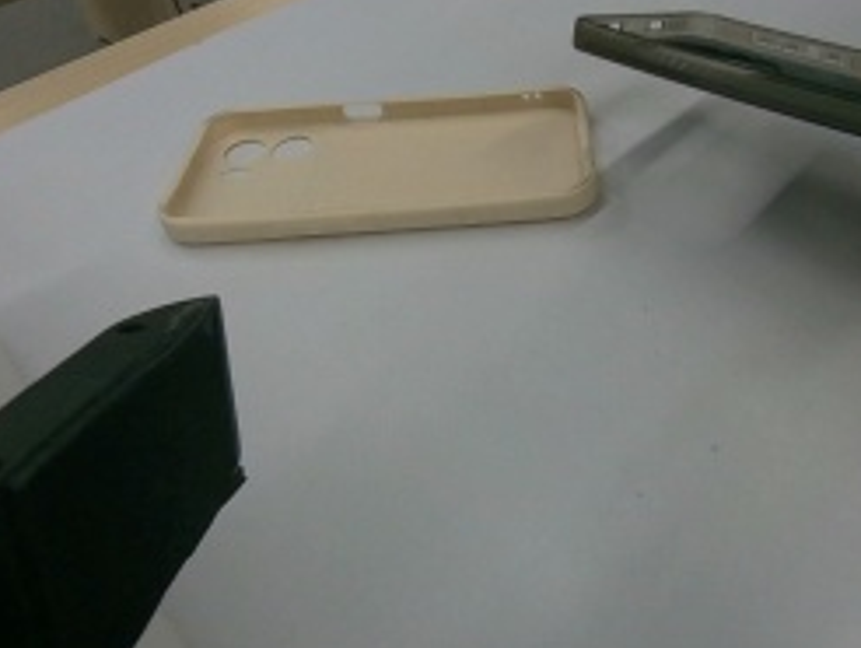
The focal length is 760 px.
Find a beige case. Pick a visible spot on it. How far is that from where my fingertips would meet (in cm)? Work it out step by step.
Where the fingertips would meet: at (592, 320), depth ≈ 11.4 cm
Beige case: at (334, 169), depth ≈ 31.6 cm
Forward = object depth - fingertip depth = 31.6 - 11.4 = 20.2 cm
Right of the fingertips ≈ -9.0 cm
Down from the fingertips ≈ -4.9 cm
Distance = √(forward² + right² + down²) = √(20.2² + (-9.0)² + (-4.9)²) = 22.7 cm
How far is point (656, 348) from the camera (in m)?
0.23
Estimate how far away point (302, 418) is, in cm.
22.4
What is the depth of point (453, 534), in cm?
19.3
